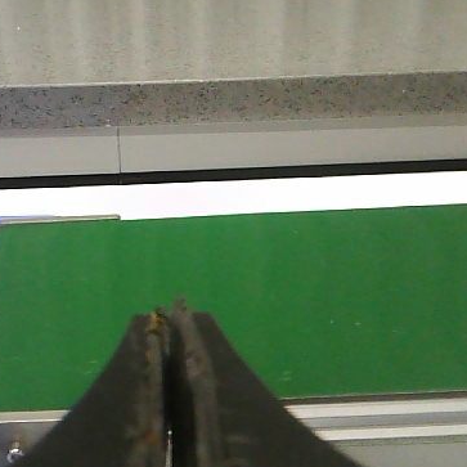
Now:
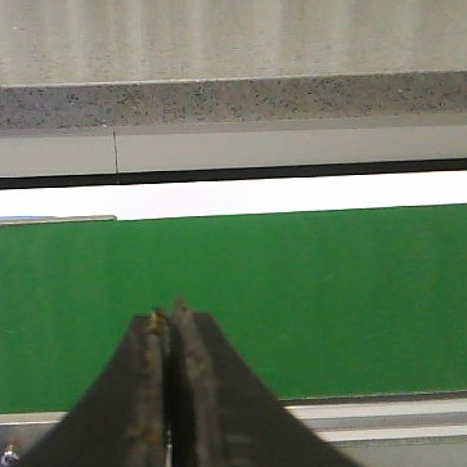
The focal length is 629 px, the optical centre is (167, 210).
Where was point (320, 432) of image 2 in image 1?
[321, 432]
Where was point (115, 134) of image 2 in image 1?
[118, 134]
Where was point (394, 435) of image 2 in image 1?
[397, 434]
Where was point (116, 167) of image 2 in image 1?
[119, 167]
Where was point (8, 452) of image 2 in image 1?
[14, 449]
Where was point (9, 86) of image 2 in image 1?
[13, 86]
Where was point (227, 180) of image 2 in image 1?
[230, 180]
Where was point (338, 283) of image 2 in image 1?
[342, 283]
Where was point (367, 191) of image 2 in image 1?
[370, 191]
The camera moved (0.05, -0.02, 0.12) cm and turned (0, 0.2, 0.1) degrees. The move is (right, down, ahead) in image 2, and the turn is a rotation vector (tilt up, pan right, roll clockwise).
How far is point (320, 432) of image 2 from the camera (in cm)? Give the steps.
In image 1: (321, 432)
Lens distortion: small
With the camera's turn undone = (321, 432) rotated by (0, -0.2, -0.1) degrees = (319, 432)
Shift in x = 319 − 320 = -1 px, too small to triangulate
Depth by eye ≈ 25.4 cm
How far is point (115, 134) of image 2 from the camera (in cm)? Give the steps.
In image 1: (118, 134)
Lens distortion: small
With the camera's turn undone = (118, 134) rotated by (0, -0.2, -0.1) degrees = (116, 134)
Shift in x = 116 − 115 = 1 px, too small to triangulate
Depth by eye ≈ 55.4 cm
